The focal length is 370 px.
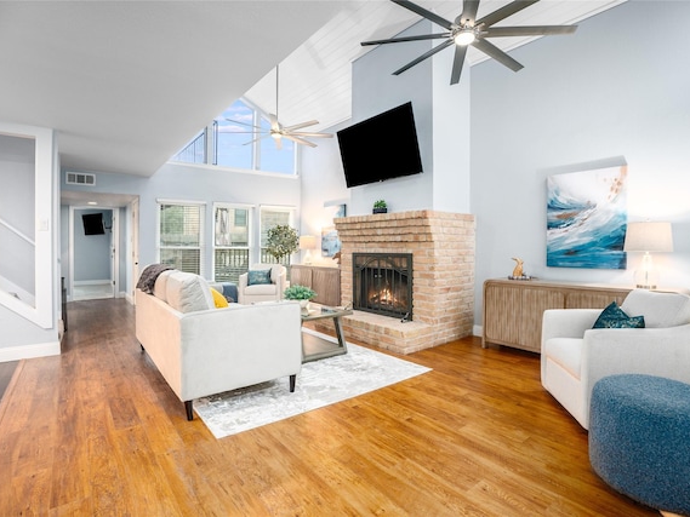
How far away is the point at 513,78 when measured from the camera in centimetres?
438

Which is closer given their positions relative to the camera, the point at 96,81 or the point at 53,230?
the point at 96,81

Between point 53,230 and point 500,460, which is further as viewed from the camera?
point 53,230

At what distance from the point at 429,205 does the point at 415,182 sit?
1.28 feet

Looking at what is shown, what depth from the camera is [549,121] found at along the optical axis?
4097 millimetres

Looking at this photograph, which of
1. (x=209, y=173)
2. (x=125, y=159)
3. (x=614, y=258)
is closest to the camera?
(x=614, y=258)

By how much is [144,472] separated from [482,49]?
3427 millimetres

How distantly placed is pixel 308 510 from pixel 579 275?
358 cm

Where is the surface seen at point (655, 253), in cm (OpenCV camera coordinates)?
(292, -5, 340)

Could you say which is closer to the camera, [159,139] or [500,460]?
[500,460]

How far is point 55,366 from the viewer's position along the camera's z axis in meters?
3.72

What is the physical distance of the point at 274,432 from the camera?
7.66 ft

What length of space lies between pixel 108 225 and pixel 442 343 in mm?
10385

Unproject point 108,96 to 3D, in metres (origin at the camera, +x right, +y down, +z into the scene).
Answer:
(-2.07, -1.43, 3.35)

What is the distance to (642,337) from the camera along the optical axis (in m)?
2.13

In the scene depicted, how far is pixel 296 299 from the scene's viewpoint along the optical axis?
3893 mm

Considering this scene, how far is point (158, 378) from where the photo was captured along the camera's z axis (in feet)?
11.0

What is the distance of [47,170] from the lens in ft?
13.5

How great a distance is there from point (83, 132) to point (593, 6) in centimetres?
565

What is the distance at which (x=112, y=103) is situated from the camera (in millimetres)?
3538

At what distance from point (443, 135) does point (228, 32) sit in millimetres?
2844

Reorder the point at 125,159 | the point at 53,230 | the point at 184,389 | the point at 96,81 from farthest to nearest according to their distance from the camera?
1. the point at 125,159
2. the point at 53,230
3. the point at 96,81
4. the point at 184,389

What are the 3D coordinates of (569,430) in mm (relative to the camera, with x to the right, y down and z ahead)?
(1419, 1087, 2310)
